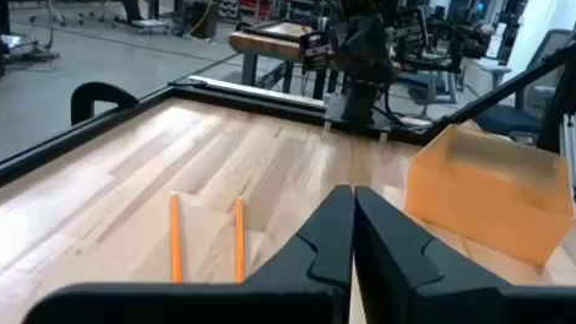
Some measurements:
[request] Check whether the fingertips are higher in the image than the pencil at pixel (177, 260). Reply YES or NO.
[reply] YES.
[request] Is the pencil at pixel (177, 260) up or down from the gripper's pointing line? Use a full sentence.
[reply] To aim directly at the pencil at pixel (177, 260), the end effector must shift, in its own frame, down.
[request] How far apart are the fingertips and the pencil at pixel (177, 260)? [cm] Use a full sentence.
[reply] From the fingertips, the distance to the pencil at pixel (177, 260) comes to 28.2 centimeters.
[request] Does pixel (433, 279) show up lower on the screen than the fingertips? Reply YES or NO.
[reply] YES.
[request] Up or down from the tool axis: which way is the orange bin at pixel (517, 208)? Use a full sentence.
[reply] In the end effector's frame, the vertical direction toward the orange bin at pixel (517, 208) is down.
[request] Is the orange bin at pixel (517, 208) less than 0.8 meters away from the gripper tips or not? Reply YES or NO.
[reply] YES
